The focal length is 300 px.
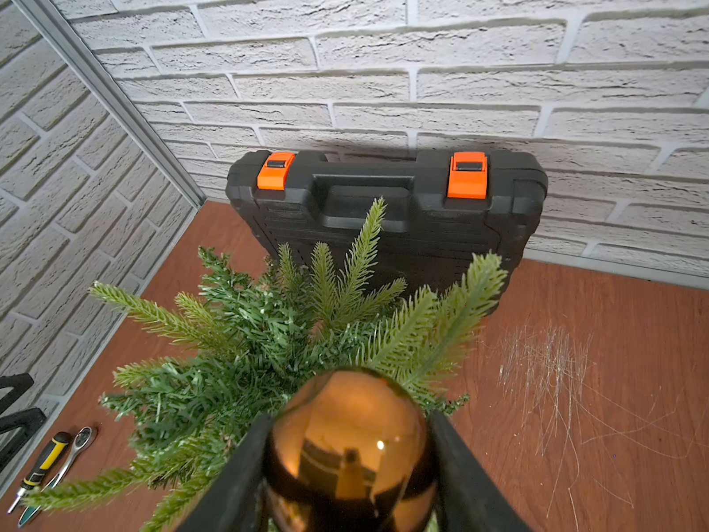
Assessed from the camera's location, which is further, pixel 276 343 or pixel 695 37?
pixel 695 37

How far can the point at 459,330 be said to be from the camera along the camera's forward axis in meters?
0.140

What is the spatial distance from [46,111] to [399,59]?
2.113ft

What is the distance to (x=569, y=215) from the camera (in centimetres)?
49.9

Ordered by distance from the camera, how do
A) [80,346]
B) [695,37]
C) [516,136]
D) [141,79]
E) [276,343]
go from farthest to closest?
[80,346], [141,79], [516,136], [695,37], [276,343]

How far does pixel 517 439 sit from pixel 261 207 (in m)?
0.457

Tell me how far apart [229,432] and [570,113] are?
19.13 inches

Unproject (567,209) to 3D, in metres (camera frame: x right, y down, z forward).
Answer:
(0.351, -0.086, 0.492)

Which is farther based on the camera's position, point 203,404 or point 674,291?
point 674,291

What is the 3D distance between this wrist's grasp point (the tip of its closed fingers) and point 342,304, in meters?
0.164

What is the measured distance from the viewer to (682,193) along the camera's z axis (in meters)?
0.412

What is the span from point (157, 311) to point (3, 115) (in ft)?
1.960

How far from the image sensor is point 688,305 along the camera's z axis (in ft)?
1.502

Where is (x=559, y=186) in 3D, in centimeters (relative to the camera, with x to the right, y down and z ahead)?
(32.0, -11.6, 46.6)

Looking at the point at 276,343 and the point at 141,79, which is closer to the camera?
the point at 276,343

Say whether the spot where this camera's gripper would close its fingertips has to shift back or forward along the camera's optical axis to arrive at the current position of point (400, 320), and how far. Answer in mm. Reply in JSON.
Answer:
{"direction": "forward", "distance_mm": 56}

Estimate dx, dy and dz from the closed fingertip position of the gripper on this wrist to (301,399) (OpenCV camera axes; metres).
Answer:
(-0.015, -0.015, -0.014)

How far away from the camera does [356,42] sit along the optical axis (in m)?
0.400

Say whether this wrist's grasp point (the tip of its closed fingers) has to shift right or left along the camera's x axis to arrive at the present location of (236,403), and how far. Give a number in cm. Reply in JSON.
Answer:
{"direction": "left", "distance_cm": 6.7}

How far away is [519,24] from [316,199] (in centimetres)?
29.0

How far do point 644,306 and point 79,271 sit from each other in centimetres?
105.0

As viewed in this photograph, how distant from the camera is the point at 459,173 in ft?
1.017

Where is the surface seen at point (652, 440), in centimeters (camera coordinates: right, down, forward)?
(38.5, 21.0, 39.1)

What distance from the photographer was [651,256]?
1.647 feet

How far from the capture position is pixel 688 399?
40.4 centimetres

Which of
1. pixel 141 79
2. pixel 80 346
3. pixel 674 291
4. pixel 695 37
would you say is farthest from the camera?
pixel 80 346

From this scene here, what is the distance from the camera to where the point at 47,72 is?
536 millimetres
